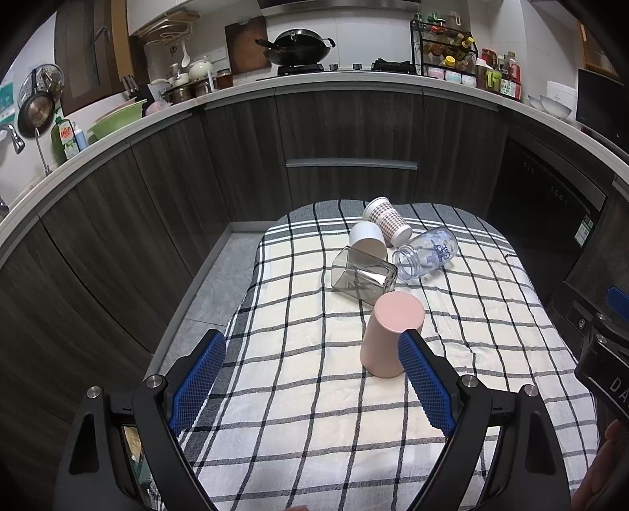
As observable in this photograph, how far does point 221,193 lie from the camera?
1219 mm

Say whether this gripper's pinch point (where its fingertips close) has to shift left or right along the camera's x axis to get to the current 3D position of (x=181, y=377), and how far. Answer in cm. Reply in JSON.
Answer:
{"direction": "left", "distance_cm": 4.7}

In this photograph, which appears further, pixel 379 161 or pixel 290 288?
pixel 379 161

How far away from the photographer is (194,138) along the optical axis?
903 mm

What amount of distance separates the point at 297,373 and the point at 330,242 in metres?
0.286

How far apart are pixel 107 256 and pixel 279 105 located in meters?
0.867

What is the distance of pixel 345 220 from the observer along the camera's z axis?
0.566m

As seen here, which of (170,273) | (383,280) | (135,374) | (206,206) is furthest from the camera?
(206,206)

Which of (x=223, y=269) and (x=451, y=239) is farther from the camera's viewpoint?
(x=223, y=269)

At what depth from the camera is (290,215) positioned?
1.966 ft

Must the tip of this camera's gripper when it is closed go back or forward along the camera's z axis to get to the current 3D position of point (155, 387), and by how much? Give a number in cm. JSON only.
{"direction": "back", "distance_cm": 6.8}

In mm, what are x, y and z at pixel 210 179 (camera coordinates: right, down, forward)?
(-518, -449, 1102)

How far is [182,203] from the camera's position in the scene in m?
0.913

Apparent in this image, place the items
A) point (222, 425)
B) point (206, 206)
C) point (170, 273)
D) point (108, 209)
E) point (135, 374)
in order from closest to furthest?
point (222, 425), point (108, 209), point (135, 374), point (170, 273), point (206, 206)

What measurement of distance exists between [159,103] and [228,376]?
1477 mm

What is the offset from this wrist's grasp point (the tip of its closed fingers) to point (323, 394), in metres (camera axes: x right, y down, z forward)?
(0.015, 0.134, 0.159)

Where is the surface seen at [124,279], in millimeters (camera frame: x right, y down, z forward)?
(-628, 41, 630)

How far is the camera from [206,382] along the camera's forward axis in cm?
8.2

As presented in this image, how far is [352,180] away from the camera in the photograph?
1.062m

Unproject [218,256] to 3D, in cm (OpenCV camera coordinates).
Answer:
(-52.1, -5.8, 127.1)

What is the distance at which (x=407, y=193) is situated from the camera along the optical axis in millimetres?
1056

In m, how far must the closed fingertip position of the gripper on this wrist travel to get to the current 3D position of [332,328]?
0.241

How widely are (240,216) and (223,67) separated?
3.474 feet

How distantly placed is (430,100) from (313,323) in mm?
956

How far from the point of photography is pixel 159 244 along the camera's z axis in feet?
2.614

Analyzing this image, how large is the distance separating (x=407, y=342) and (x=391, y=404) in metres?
0.228

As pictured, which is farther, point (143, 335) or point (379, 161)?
point (379, 161)
